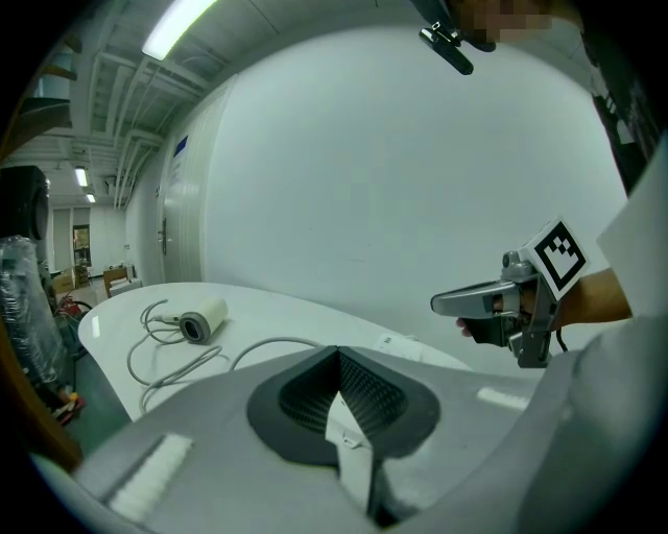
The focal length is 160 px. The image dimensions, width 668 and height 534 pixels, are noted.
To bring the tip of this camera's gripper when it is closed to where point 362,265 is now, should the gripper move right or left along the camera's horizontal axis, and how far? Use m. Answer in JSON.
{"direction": "right", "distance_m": 0.070}

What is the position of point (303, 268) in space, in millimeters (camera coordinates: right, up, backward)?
(-115, -1, -532)

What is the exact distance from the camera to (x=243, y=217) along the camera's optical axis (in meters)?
0.589

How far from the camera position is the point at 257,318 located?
1.262 feet

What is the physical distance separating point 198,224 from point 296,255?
679mm

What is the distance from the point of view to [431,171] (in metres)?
0.367

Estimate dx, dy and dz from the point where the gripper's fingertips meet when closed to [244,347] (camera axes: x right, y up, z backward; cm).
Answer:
(-19.2, -10.6, -16.0)

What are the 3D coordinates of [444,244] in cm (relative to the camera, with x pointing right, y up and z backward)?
(30.0, 6.7, -39.0)

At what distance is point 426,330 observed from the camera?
16.94 inches

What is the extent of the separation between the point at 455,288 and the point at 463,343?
7.57 inches

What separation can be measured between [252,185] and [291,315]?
1.763 feet

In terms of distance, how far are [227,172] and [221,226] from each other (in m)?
0.265

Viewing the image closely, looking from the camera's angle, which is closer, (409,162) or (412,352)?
(412,352)

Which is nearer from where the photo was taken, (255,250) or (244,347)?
(244,347)

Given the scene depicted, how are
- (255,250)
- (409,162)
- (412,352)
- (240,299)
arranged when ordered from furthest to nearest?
(255,250), (240,299), (409,162), (412,352)

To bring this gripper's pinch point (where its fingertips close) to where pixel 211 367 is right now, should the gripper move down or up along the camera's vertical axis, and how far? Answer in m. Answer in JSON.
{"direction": "down", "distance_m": 0.116}

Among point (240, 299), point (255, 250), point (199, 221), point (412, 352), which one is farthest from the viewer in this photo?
point (199, 221)

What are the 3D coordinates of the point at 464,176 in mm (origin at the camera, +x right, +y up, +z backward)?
(365, 262, -338)

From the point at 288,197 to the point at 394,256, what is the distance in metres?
0.402

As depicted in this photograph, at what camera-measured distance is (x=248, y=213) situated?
57.7 cm

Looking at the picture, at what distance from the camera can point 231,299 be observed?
1.539 ft

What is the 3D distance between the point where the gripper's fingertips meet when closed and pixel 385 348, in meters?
0.215

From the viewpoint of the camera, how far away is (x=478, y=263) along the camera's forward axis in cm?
36.3

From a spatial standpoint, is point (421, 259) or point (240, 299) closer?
point (421, 259)

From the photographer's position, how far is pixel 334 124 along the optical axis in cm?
42.2

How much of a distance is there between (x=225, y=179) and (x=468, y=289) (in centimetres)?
92.7

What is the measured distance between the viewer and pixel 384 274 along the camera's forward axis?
1.483ft
